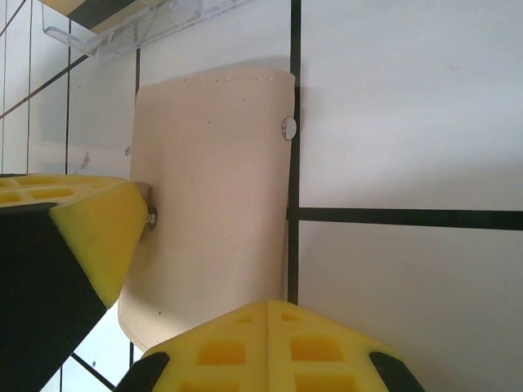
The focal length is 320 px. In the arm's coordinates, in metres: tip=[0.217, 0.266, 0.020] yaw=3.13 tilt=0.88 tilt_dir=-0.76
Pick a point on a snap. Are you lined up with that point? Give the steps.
Snap: at (289, 127)
Going straight down, the gripper lands at: (291, 310)
Gap right in the picture ≈ 0.008 m
Gap up in the picture ≈ 0.055 m
Picture right, in the arm's axes = (cos(yaw), sin(yaw)) = (cos(3.13), sin(3.13)) = (-1.000, 0.012)
Picture up, in the arm's axes = (-sin(yaw), cos(yaw)) = (-0.012, -1.000)
Move = gap right × picture right + gap up × picture up = 0.008 × (-1.000, 0.012) + 0.055 × (-0.012, -1.000) = (-0.009, -0.055) m
Target = tip + move = (0.217, 0.266) + (-0.009, -0.055) = (0.208, 0.211) m
Length of the move = √((-0.009)² + (-0.055)²) = 0.056 m
Lined up (within 0.02 m)? 0.056 ≥ 0.02, so no
